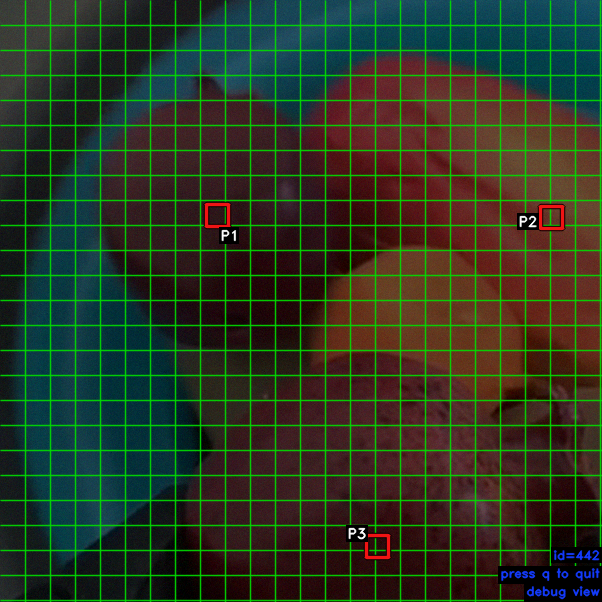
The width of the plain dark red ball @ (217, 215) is 0.040m.
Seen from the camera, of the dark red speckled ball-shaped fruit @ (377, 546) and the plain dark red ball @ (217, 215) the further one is the plain dark red ball.
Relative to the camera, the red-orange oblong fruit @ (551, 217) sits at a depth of 0.149m.
